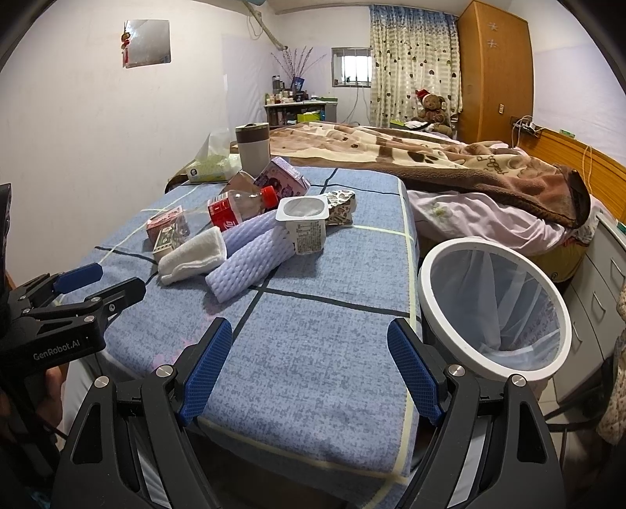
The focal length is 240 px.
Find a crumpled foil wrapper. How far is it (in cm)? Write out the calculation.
Location: (340, 206)
Opposite edges: (339, 189), (342, 225)
Apparent size = sqrt((342 - 339)^2 + (225 - 189)^2) = 36 px
Actual size ≈ 5.5 cm
Distance = focal length * actual size / apparent size = 240 * 5.5 / 36 = 36.7 cm
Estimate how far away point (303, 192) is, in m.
0.347
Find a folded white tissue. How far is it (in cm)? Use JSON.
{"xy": [194, 255], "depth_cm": 26.5}
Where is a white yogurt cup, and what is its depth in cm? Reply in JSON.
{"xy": [303, 223], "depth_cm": 28.3}
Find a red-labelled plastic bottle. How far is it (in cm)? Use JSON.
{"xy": [235, 210], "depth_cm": 30.3}
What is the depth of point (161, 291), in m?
0.263
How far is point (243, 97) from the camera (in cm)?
192.4
